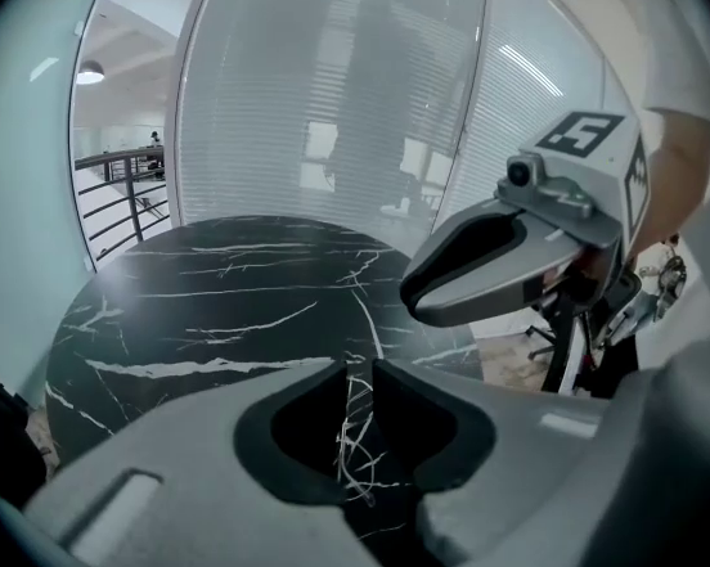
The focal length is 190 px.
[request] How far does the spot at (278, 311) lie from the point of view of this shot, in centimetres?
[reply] 29.4 cm or so.
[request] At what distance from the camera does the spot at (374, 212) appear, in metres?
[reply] About 0.722 m.
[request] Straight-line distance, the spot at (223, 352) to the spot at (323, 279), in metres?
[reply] 0.224 m or so.
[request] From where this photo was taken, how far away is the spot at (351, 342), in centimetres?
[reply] Roughly 27.5 cm.
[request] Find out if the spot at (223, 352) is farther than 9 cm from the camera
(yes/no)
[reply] Yes.
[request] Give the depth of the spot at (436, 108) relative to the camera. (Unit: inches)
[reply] Depth: 20.0 in.
